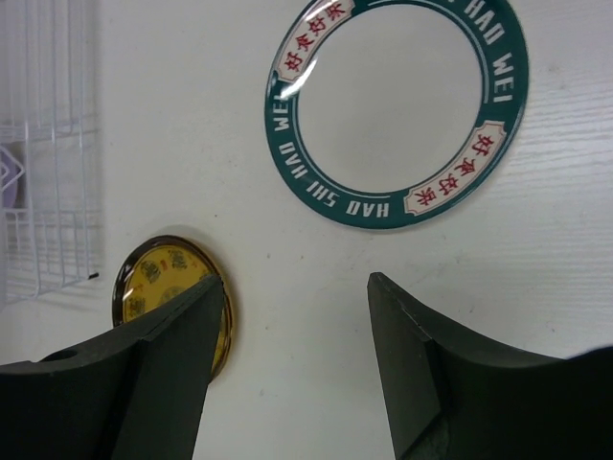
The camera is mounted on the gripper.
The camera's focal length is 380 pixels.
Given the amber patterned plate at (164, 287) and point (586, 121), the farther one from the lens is the amber patterned plate at (164, 287).
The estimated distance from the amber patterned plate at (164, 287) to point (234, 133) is 6.5 in.
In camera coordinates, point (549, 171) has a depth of 9.0 in.
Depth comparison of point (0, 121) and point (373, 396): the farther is point (0, 121).
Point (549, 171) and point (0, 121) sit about 25.5 in from each other.
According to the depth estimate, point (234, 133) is 13.2 in from the camera.
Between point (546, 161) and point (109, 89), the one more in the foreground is point (546, 161).
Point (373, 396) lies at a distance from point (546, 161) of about 8.0 in.
